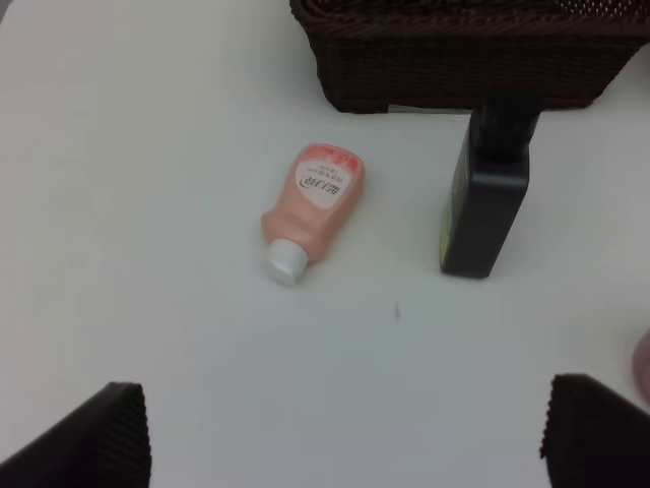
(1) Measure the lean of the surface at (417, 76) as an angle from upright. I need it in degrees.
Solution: 8 deg.
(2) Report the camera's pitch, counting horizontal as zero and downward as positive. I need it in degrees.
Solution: 55 deg.
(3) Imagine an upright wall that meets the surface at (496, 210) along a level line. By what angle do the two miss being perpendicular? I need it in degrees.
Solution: 87 deg.
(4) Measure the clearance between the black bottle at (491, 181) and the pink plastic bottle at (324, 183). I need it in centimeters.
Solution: 6 cm.
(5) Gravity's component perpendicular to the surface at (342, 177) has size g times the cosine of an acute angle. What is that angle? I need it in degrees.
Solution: 10 deg.
